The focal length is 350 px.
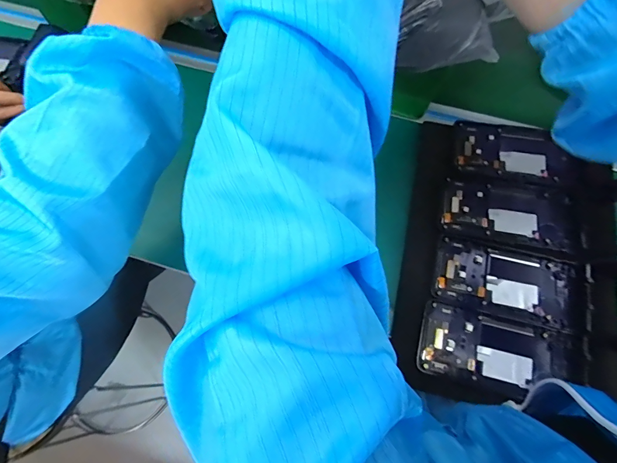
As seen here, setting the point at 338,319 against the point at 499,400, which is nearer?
the point at 338,319

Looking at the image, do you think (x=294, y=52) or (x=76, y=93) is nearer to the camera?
(x=294, y=52)

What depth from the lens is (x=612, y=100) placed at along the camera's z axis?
0.623 feet

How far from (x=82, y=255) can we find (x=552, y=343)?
0.473 m

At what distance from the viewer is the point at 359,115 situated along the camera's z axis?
18.9cm

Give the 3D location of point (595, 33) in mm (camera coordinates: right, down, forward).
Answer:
(154, -106, 188)

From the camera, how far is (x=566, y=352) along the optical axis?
0.384m

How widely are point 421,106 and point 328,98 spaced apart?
1.155 ft

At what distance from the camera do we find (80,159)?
0.877 ft

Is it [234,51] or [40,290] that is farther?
[40,290]

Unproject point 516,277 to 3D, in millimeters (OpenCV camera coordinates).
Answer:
(245, 54, 413)

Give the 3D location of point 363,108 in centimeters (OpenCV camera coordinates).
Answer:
(3.0, -6.7, 19.1)

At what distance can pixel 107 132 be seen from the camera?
27.9cm

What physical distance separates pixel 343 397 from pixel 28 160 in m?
0.278

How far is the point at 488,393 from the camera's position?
37.0 centimetres

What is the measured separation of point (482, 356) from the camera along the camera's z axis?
0.384 metres

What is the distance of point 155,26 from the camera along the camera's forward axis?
12.98 inches

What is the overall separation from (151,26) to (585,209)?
1.706 ft

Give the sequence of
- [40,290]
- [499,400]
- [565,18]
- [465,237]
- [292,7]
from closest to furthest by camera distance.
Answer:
[292,7], [565,18], [40,290], [499,400], [465,237]

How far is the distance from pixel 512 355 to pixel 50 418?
26.04 inches

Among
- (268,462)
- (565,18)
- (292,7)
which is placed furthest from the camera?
(565,18)

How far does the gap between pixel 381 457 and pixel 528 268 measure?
0.377 metres

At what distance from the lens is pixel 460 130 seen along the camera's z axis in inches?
18.85
